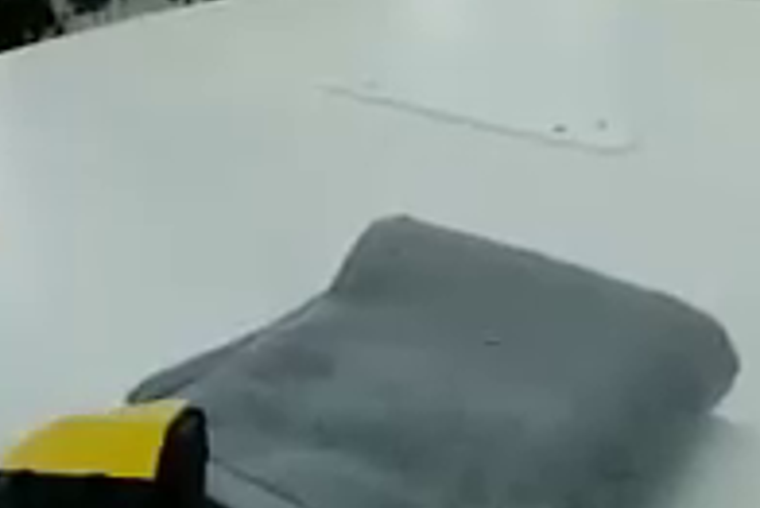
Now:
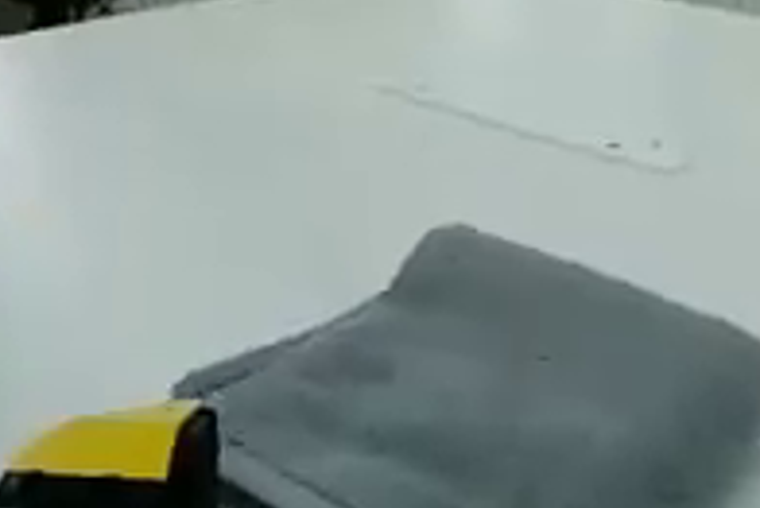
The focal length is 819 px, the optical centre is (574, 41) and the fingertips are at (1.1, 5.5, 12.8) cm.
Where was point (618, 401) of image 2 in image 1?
[563, 382]
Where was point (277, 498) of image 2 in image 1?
[229, 497]
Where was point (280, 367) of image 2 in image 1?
[229, 369]
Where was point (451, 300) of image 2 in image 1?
[395, 292]
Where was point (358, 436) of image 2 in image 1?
[306, 431]
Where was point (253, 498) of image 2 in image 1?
[210, 498]
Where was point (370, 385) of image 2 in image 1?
[314, 381]
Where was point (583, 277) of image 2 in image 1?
[529, 262]
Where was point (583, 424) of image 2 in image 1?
[528, 407]
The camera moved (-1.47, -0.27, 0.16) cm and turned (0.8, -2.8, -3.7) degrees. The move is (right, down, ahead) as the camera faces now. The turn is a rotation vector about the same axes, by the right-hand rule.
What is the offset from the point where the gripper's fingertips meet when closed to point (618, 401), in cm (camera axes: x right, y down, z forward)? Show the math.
Same point in image 1: (563, 382)
Lens distortion: too large to triangulate
Depth ≈ 26.6 cm
Right of the camera ≈ 1.5 cm
Down from the camera ≈ 12.5 cm
Offset = (right, down, depth) - fingertips = (1.5, 12.5, 26.6) - (1.1, 5.5, 12.8) = (0.4, 7.0, 13.8) cm
Between the fingers? no
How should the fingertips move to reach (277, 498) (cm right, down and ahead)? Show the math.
Same point in image 1: (229, 497)
Lens distortion: too large to triangulate
Depth ≈ 20.5 cm
Right of the camera ≈ -8.9 cm
Down from the camera ≈ 13.6 cm
Offset = (right, down, depth) - fingertips = (-8.9, 13.6, 20.5) - (1.1, 5.5, 12.8) = (-10.0, 8.1, 7.7) cm
Between the fingers? no
